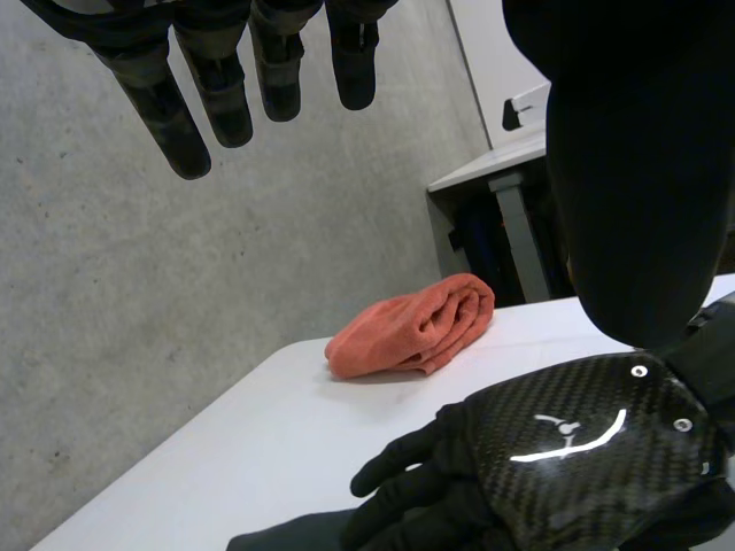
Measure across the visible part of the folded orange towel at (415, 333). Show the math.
Real span ≈ 24.9 cm
Edges: (328, 365), (494, 305)
Span in the image = sqrt((494 - 328)^2 + (365 - 305)^2) = 177 px
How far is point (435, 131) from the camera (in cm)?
192.8
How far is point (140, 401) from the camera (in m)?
0.67
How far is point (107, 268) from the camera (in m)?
0.67
